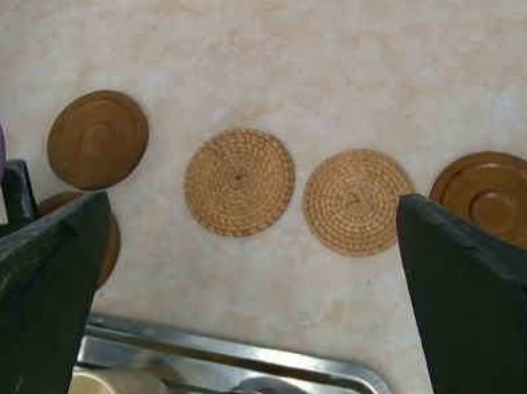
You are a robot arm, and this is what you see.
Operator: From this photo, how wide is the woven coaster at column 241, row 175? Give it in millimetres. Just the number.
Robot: 105
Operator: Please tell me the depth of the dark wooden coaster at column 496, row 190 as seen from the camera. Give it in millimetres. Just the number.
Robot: 447
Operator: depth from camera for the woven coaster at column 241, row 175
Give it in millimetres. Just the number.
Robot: 499
